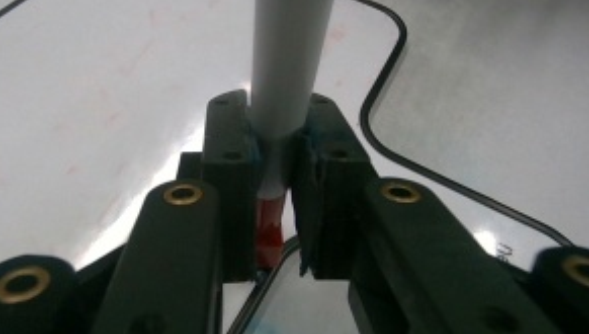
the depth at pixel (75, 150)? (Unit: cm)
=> about 14.8 cm
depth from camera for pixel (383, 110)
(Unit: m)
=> about 0.186 m
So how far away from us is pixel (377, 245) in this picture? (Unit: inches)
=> about 2.8 in
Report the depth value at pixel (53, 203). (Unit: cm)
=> about 13.6 cm
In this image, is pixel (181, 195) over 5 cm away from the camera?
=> yes
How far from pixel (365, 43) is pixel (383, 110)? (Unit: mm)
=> about 38 mm
